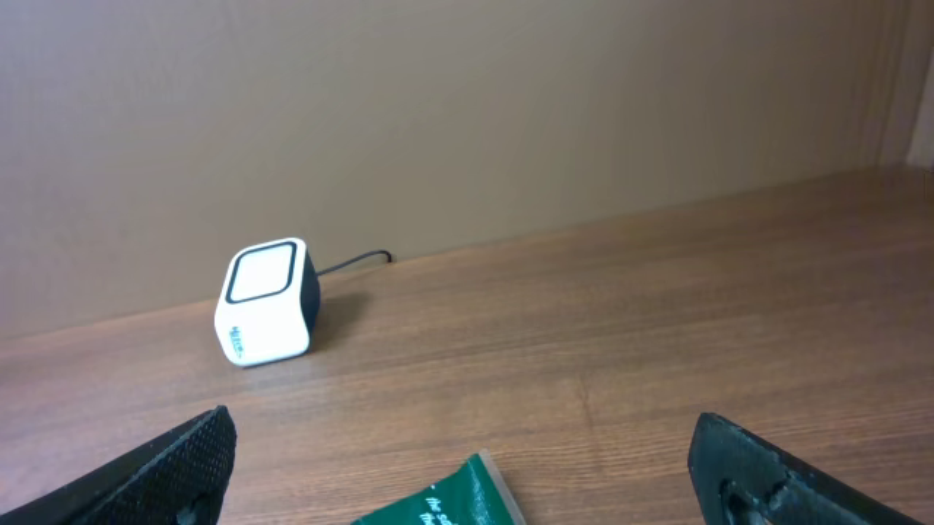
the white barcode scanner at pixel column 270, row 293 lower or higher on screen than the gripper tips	higher
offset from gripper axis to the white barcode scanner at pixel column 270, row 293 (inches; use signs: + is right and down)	(-7.6, 6.1)
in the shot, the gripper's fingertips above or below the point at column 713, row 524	above
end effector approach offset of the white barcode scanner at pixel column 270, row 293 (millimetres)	342
